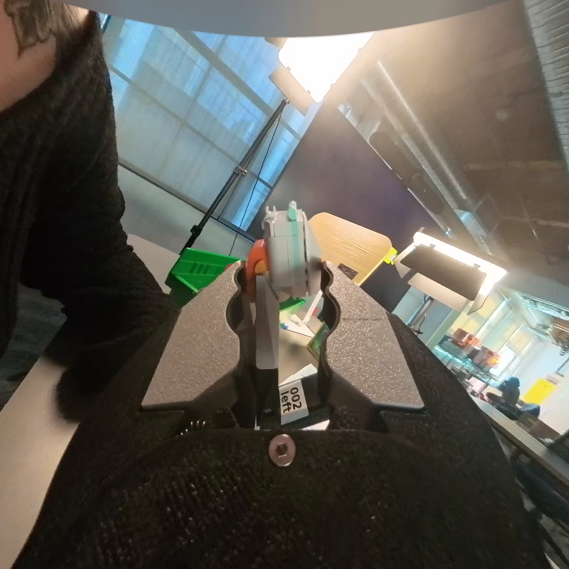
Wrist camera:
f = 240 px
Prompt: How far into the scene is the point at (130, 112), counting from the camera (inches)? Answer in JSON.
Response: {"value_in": 89.6}

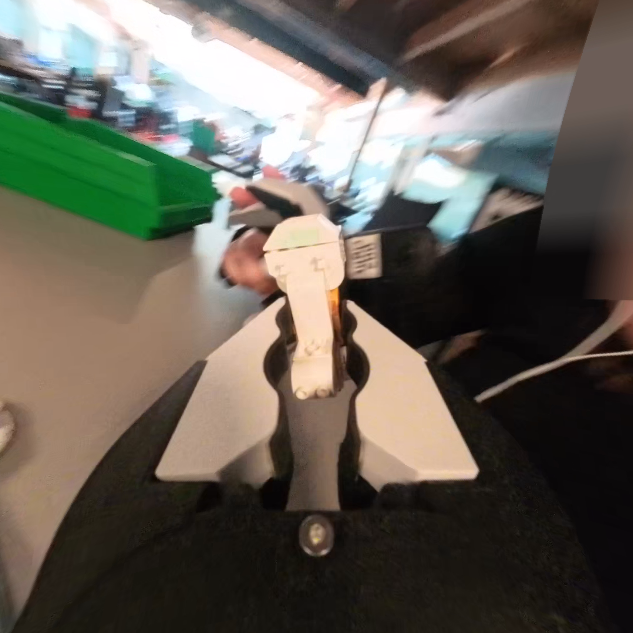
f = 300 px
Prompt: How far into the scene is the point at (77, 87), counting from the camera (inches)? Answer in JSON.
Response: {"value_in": 136.4}

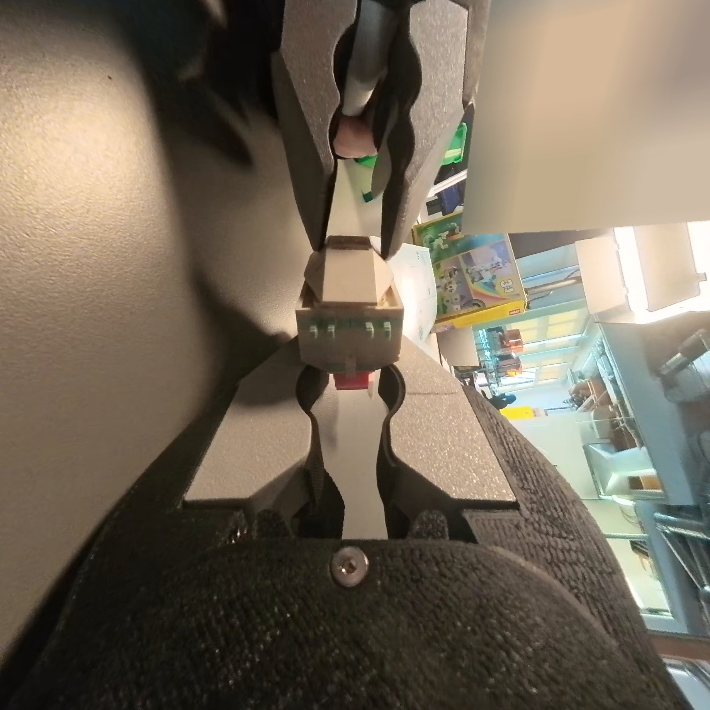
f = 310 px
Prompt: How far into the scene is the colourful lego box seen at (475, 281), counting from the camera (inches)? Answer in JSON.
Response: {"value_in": 18.6}

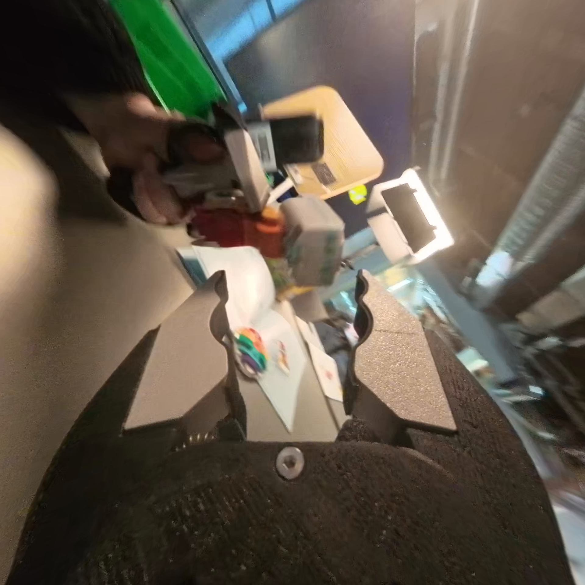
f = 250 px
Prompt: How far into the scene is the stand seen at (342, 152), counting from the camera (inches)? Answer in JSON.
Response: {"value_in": 25.3}

